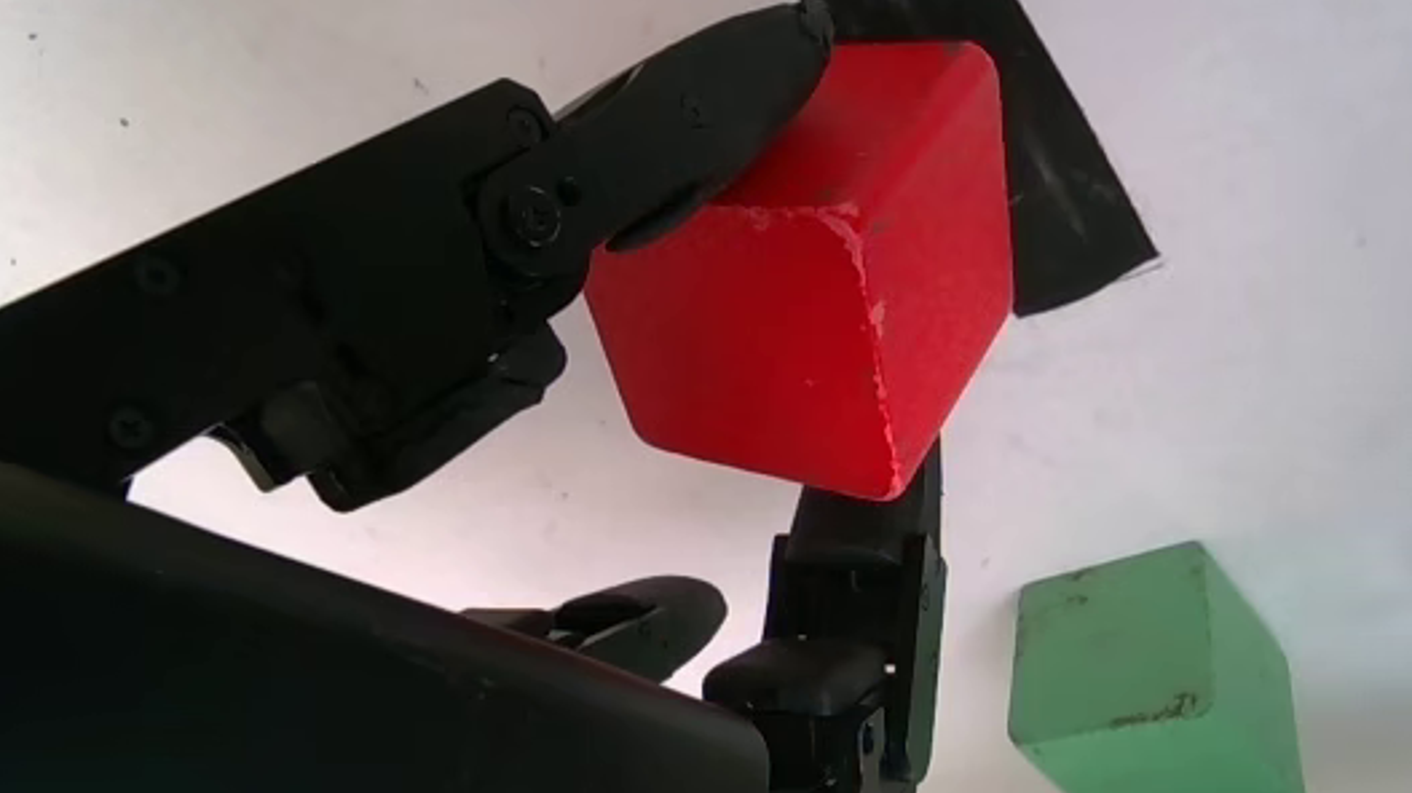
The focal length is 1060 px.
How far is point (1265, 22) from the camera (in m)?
0.161
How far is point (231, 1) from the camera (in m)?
0.207
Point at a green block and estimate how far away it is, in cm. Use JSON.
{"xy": [1150, 689], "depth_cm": 23.7}
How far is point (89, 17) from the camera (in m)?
0.219
